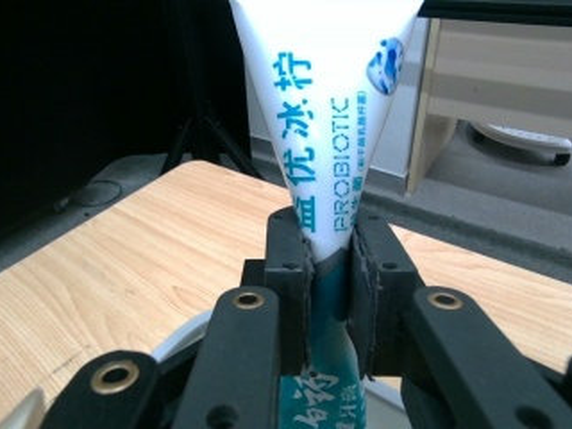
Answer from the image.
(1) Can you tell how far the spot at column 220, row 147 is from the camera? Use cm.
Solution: About 151.5 centimeters from the camera.
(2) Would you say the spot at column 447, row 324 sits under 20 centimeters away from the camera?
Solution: yep
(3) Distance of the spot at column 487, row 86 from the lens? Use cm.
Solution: Its depth is about 114.5 centimeters.
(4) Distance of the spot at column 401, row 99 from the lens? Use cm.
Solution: That's 130.6 centimeters.
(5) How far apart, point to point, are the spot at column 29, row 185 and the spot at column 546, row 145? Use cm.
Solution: Somewhere around 193.1 centimeters.
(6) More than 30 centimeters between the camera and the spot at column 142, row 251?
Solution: yep
